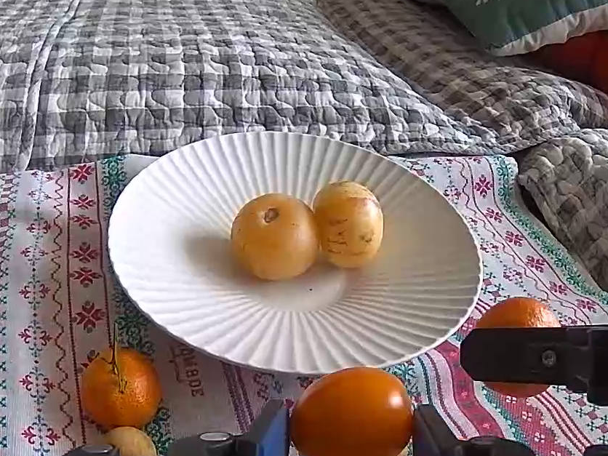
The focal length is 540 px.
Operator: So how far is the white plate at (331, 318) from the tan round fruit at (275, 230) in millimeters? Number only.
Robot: 58
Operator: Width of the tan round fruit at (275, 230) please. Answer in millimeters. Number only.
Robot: 49
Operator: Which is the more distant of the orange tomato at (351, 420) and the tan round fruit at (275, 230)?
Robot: tan round fruit
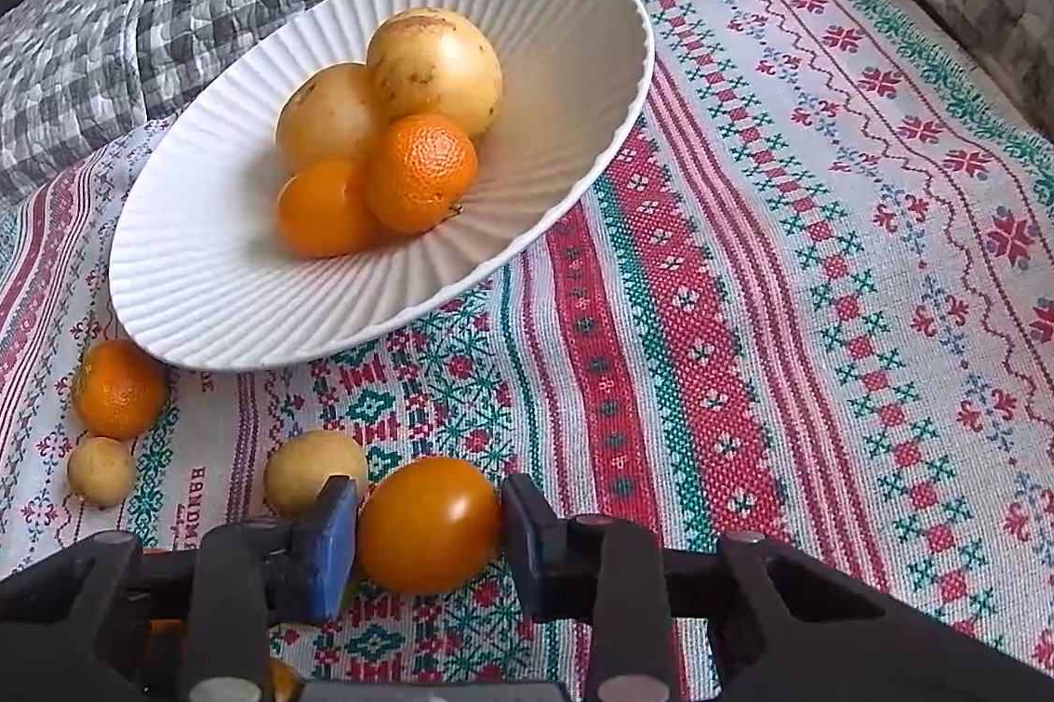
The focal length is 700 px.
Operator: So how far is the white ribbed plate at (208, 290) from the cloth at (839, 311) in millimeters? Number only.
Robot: 198
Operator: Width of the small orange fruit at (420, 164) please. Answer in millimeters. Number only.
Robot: 30
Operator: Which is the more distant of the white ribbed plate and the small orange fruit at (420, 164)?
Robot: white ribbed plate
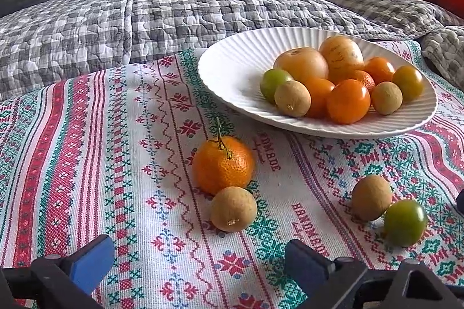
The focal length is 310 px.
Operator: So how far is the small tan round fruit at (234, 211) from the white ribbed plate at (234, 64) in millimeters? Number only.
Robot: 166
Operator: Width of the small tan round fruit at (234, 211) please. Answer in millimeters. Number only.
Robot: 25
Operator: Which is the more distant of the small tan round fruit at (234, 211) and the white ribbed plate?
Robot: white ribbed plate
